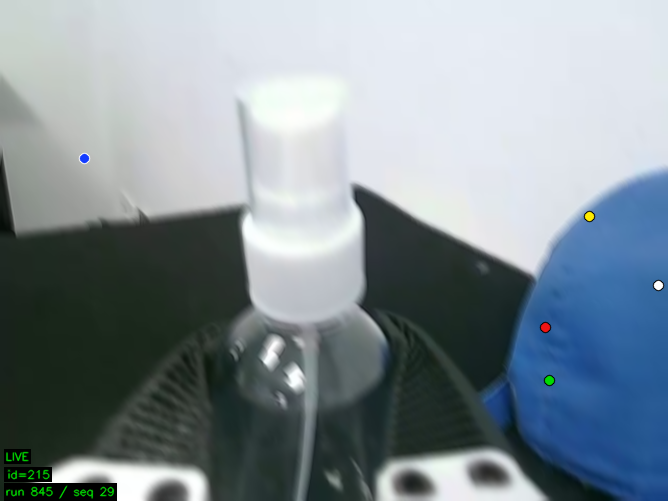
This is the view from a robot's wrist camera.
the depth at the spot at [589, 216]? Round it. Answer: 21 cm
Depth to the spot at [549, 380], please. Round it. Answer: 20 cm
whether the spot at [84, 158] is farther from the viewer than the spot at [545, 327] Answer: yes
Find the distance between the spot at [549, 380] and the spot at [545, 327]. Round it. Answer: 2 cm
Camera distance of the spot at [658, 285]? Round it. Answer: 18 cm
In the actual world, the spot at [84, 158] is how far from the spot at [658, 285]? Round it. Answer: 145 cm
